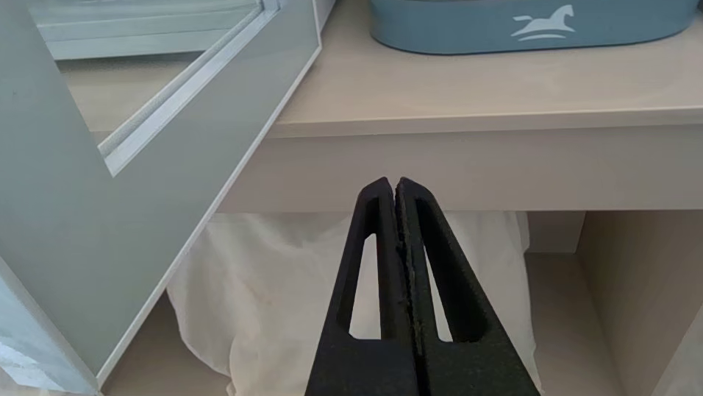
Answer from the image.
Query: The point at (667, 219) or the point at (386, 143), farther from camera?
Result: The point at (667, 219).
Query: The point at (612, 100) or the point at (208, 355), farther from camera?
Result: The point at (208, 355).
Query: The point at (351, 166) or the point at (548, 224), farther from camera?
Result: The point at (548, 224).
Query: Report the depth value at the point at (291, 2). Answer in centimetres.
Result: 41.2 centimetres.
